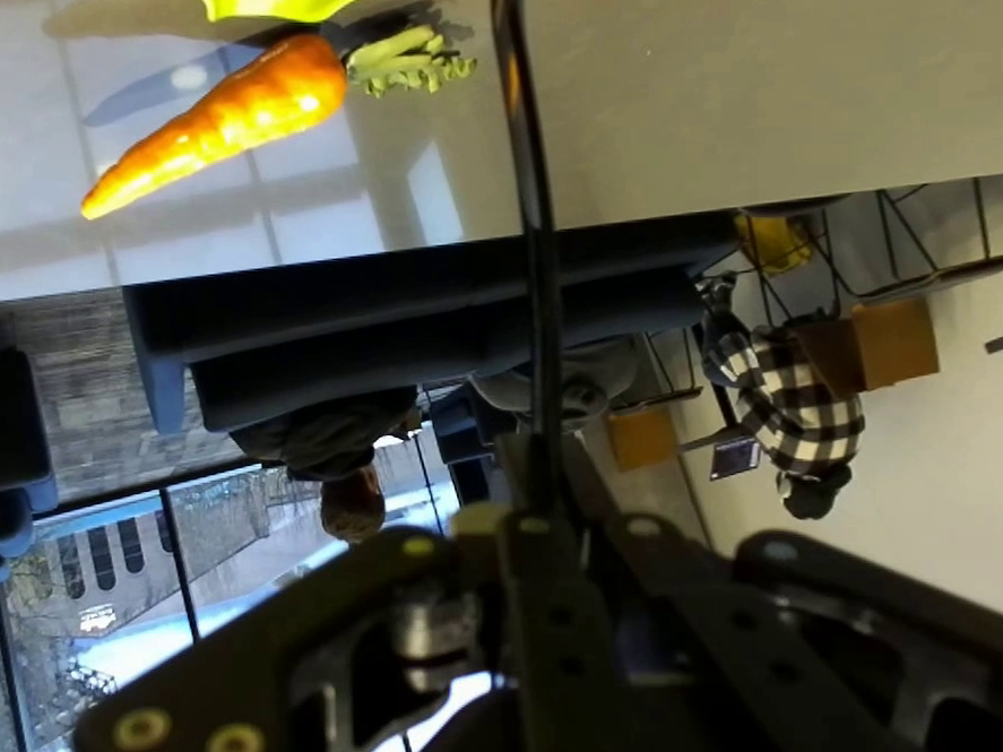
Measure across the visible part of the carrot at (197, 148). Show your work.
Actual span ≈ 13.9 cm
Endpoints: (91, 218), (339, 56)
Apparent span = √((339 − 91)² + (218 − 56)²) = 296 px
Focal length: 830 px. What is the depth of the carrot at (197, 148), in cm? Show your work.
Depth = focal length × actual span ÷ apparent span = 830 × 13.9 ÷ 296 = 39.0 cm
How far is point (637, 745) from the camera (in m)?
0.076
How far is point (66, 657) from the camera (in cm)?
597.1
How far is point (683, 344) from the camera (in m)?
4.816
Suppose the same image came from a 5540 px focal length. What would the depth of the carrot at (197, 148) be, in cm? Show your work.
Depth = focal length × actual span ÷ apparent span = 5540 × 13.9 ÷ 296 = 260.2 cm
